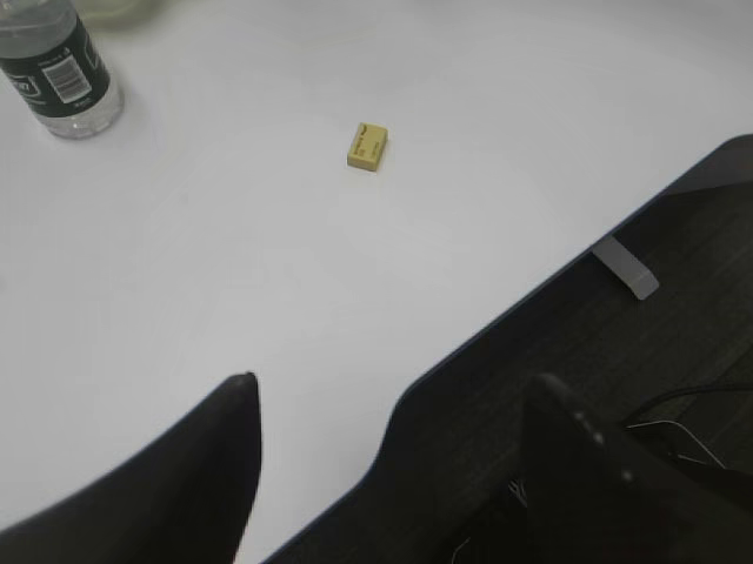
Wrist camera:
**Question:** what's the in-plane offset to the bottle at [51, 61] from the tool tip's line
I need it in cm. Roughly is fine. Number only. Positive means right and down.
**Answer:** (-20, -6)

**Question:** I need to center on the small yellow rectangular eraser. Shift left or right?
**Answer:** left

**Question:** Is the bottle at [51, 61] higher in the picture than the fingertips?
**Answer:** yes

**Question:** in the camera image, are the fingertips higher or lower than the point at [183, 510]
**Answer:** higher

